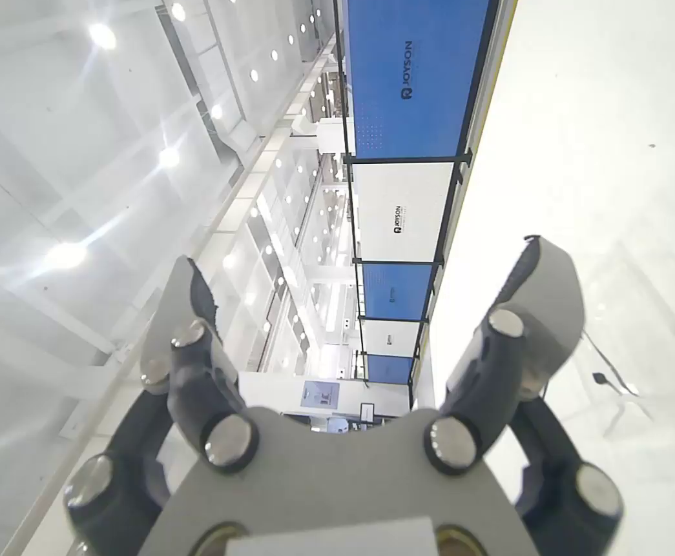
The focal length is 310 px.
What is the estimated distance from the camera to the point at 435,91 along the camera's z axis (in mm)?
1908

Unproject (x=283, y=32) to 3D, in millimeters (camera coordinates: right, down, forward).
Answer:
(-1069, -5087, 5482)

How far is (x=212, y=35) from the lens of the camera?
155.94 inches

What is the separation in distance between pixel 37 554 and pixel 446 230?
5126mm

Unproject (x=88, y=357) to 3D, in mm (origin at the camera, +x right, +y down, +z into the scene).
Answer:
(-2918, 906, 3701)

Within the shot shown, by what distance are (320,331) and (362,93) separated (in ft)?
17.645

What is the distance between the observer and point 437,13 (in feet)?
4.988

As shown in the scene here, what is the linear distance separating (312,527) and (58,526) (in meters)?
4.916

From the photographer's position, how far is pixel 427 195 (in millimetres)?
2656

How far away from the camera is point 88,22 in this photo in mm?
2612

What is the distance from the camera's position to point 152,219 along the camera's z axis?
157.29 inches

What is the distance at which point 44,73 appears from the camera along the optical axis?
2.497m

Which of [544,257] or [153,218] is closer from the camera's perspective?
[544,257]

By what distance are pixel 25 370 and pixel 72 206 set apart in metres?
1.682

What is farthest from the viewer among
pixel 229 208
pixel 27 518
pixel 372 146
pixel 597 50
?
pixel 229 208

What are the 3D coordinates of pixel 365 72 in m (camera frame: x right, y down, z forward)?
(0.214, -1.429, 1.854)

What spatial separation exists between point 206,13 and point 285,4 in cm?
245.9

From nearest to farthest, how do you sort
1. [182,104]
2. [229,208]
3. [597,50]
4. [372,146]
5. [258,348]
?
[597,50]
[372,146]
[182,104]
[229,208]
[258,348]

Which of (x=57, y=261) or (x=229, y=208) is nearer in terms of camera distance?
(x=57, y=261)

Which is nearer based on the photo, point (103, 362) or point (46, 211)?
point (46, 211)

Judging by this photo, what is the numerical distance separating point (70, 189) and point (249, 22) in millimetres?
3989

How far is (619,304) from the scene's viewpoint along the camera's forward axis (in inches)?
7.18

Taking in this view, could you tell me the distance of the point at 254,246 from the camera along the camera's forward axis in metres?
5.757
